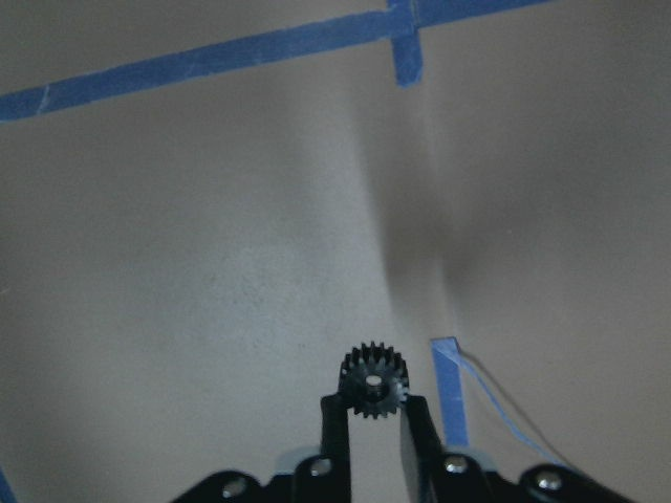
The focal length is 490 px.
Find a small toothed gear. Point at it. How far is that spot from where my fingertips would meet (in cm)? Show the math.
Where the fingertips would meet: at (373, 427), depth ≈ 16.0 cm
Small toothed gear: at (373, 383), depth ≈ 16.9 cm
Forward = object depth - fingertip depth = 16.9 - 16.0 = 0.9 cm
Right of the fingertips ≈ 0.1 cm
Down from the fingertips ≈ -1.2 cm
Total distance = √(forward² + right² + down²) = √(0.9² + 0.1² + (-1.2)²) = 1.5 cm
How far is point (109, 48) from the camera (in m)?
0.180
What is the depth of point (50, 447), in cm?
24.7
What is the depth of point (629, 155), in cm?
17.3
